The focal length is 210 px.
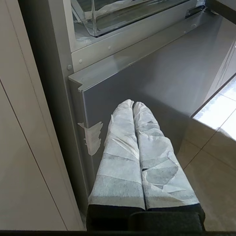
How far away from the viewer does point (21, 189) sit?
55.7 centimetres

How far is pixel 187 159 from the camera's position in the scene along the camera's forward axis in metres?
1.16

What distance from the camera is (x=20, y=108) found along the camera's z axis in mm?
433

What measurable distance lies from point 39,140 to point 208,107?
125.2 centimetres

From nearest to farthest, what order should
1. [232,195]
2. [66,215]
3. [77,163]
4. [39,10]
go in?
[39,10]
[77,163]
[66,215]
[232,195]

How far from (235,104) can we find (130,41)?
4.102 ft

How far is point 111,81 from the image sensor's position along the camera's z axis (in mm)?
449

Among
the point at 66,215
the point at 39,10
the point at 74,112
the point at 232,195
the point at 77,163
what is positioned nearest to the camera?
the point at 39,10

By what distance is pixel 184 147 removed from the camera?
1.22 m

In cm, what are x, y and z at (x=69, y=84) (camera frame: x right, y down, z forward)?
(-10.2, -7.0, 44.6)

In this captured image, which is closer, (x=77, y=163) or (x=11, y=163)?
(x=11, y=163)

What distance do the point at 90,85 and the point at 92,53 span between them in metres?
0.09

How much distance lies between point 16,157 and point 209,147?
3.482 feet

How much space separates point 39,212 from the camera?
670 millimetres

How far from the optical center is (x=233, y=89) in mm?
1604

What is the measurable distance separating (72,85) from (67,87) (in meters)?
0.02

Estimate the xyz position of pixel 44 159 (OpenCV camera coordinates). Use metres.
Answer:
(-0.198, 0.113, 0.567)

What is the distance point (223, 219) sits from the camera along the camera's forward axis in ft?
3.13

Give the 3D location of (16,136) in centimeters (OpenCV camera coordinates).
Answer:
(-22.2, 4.1, 46.0)

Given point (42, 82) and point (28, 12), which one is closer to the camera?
point (28, 12)

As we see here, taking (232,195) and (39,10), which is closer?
(39,10)

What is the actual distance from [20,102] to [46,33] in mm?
144

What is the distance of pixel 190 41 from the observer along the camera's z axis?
66.7cm
